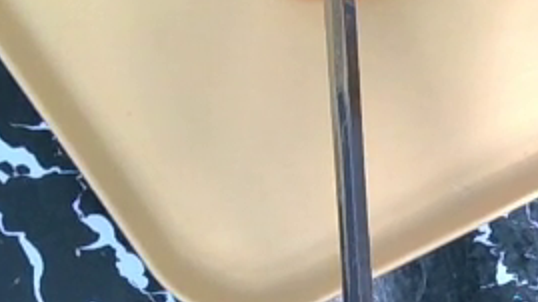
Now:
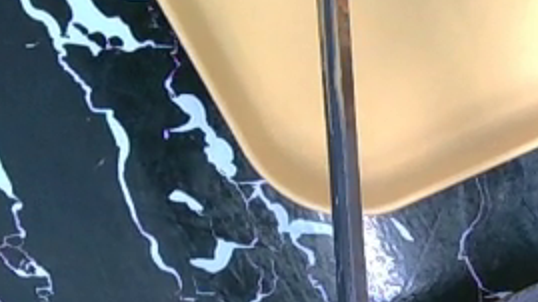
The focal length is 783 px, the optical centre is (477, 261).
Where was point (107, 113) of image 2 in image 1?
[18, 235]
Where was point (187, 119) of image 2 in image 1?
[96, 237]
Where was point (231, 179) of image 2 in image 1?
[143, 290]
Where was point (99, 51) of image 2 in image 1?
[6, 178]
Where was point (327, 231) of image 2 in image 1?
out of view
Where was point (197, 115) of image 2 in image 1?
[106, 233]
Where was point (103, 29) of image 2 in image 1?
[9, 158]
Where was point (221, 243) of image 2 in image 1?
out of view
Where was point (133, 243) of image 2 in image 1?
out of view
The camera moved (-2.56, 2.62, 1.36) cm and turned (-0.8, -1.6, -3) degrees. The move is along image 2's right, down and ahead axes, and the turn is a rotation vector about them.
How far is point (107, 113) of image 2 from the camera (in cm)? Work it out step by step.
Same point in image 1: (18, 235)
Lens distortion: small
With the camera's turn undone = (18, 235) rotated by (0.8, 1.6, 3) degrees = (49, 201)
Parallax in y = 201 - 113 = 88 px
Pixels from centre = 201 - 261 = -60 px
Depth = (focal length * move down - pixels from centre * move ahead) / parallax = (783 * 2.62 - (-60) * 1.36) / 88 = (2051.46 - (-81.6)) / 88 = 2133.06 / 88 = 24.2 cm
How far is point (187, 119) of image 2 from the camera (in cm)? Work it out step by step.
Same point in image 1: (96, 237)
Lens distortion: small
With the camera's turn undone = (96, 237) rotated by (0.8, 1.6, 3) degrees = (124, 207)
Parallax in y = 207 - 119 = 88 px
Pixels from centre = 207 - 261 = -54 px
Depth = (focal length * move down - pixels from centre * move ahead) / parallax = (783 * 2.62 - (-54) * 1.36) / 88 = (2051.46 - (-73.44)) / 88 = 2124.9 / 88 = 24.1 cm
